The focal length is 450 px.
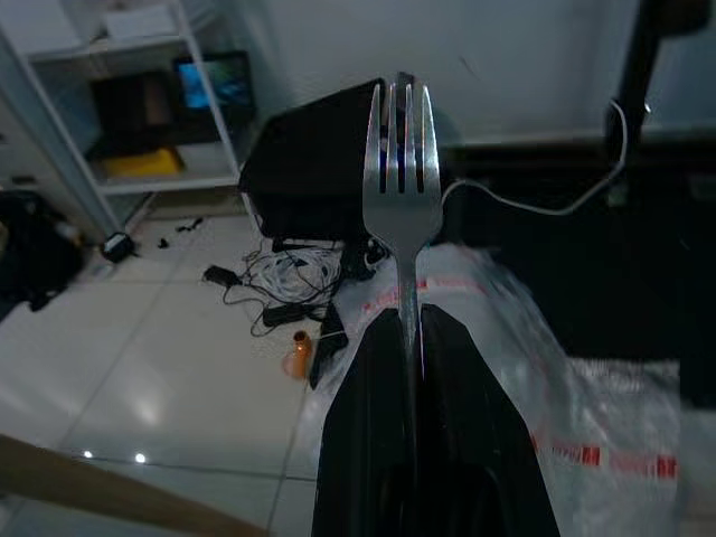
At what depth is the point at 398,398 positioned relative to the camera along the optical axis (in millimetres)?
74

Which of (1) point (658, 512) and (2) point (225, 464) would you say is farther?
(2) point (225, 464)

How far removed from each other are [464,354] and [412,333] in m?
0.02

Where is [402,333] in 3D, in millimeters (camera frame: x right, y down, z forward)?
(9, 15, 94)

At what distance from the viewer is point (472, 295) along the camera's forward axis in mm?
756

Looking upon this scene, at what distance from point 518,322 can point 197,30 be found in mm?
1020

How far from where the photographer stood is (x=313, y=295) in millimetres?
1216

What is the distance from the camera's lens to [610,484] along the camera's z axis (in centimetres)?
72.0

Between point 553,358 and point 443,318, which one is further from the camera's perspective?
point 553,358

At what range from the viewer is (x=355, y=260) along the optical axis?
1.24 metres

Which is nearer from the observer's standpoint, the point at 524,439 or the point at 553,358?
the point at 524,439

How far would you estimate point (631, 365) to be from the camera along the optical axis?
2.689ft

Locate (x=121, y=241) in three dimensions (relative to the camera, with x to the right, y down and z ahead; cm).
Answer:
(-76.5, -6.2, 145.5)

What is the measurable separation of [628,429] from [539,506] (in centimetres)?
84.8

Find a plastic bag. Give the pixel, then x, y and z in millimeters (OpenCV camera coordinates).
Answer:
[581,380], at (405, 220, 826)

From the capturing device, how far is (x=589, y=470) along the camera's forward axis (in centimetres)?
73.9

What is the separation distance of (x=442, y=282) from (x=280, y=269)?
0.62 m

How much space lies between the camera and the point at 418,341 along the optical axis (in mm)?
97

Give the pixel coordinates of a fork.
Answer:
[401,194]
